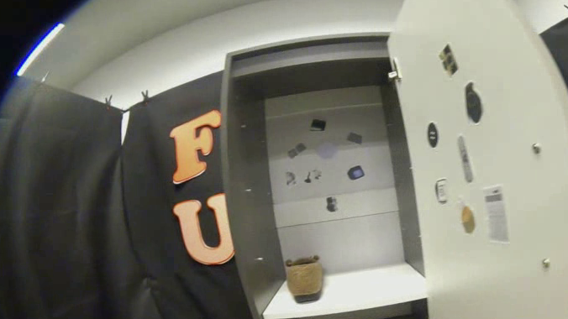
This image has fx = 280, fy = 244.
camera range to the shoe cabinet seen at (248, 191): 575mm
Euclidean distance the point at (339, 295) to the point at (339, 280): 110mm
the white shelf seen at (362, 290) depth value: 473mm
